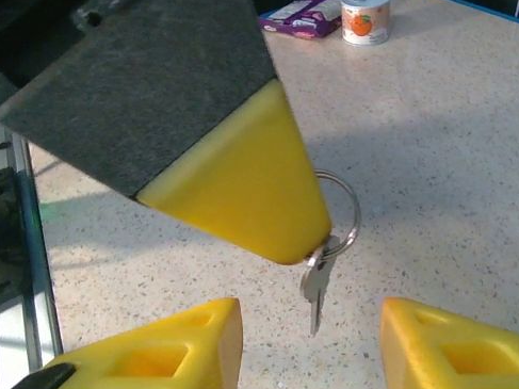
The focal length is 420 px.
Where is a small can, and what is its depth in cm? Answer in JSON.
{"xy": [368, 4], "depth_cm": 60.5}
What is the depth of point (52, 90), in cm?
7.5
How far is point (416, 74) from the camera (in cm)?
56.3
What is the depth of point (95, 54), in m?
0.08
